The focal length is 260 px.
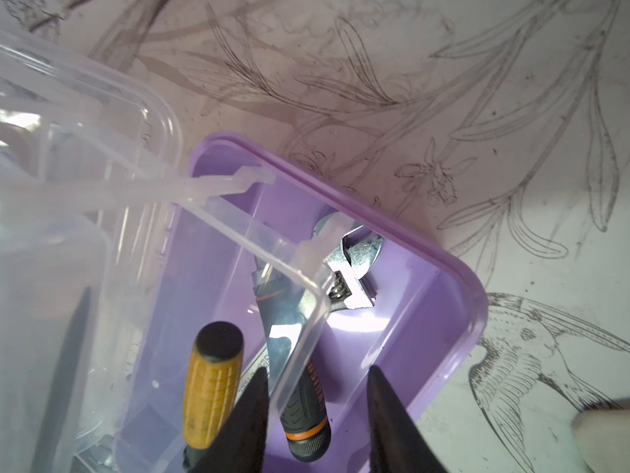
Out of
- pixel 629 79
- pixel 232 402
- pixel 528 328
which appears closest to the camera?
pixel 232 402

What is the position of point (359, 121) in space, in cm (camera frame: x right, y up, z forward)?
(3.0, 7.1, 17.5)

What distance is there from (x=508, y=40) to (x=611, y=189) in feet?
0.31

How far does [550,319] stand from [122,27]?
37.4 cm

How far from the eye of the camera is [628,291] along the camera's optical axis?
14.7 centimetres

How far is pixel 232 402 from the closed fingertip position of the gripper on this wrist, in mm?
34

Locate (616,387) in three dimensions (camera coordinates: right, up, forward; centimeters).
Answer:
(18.1, -8.4, 15.8)

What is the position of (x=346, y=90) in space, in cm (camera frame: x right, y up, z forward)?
(2.1, 9.0, 17.4)

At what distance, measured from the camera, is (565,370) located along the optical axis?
0.17 metres

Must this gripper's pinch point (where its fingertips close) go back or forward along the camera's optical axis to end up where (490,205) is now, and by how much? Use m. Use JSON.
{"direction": "forward", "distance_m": 0.064}

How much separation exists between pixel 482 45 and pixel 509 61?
17 millimetres

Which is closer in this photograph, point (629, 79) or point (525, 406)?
point (629, 79)

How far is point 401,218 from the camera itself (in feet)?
0.58

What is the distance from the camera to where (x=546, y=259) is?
0.16 m

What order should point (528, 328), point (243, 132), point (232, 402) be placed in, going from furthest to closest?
point (243, 132) > point (528, 328) > point (232, 402)

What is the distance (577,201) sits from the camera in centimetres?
14.7

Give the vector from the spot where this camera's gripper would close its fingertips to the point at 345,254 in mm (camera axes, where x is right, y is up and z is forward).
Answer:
(19, 38, 91)

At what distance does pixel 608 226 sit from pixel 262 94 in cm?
22.6

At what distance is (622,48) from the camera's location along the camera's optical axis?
0.421ft

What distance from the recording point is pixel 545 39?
0.449 feet

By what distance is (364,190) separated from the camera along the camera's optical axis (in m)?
0.18

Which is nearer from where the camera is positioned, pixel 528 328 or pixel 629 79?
pixel 629 79

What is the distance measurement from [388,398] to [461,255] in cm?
12.3

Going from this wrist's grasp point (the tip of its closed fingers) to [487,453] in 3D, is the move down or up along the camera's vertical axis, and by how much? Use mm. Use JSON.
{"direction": "down", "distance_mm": 97}

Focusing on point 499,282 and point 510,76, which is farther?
point 499,282

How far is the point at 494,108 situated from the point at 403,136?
0.05 m

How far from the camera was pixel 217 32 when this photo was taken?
0.637ft
